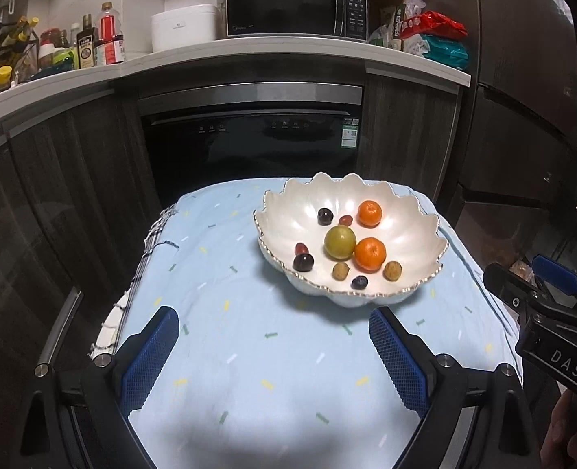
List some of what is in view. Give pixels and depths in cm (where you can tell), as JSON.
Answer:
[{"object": "green-yellow fruit", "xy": [340, 242], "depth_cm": 34.3}, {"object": "white cooker", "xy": [185, 25]}, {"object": "white scalloped bowl", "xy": [411, 231], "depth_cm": 38.3}, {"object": "light blue cloth", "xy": [260, 353], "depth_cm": 25.1}, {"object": "blueberry", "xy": [359, 282], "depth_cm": 31.2}, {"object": "microwave", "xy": [297, 5]}]

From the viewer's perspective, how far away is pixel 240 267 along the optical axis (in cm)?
35.3

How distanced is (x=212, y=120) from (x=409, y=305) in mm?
582

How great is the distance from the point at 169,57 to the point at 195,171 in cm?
32.5

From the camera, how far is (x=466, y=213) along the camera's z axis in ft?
2.151

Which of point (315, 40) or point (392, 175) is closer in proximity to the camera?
point (315, 40)

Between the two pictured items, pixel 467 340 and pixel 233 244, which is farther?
pixel 233 244

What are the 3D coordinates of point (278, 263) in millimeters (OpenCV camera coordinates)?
(-12, 33, 284)

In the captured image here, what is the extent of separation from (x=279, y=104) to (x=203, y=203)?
30.6 cm

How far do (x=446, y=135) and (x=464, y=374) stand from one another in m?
0.780

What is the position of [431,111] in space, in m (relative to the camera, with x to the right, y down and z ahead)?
(0.412, -0.349, 0.571)

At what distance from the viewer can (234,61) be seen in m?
0.478

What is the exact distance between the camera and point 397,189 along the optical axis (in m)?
0.534

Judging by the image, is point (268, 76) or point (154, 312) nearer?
point (154, 312)

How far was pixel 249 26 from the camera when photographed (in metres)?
0.551

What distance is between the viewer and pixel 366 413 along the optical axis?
19.3 centimetres

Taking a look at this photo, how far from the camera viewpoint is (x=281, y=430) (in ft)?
0.596

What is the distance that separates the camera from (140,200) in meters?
0.644
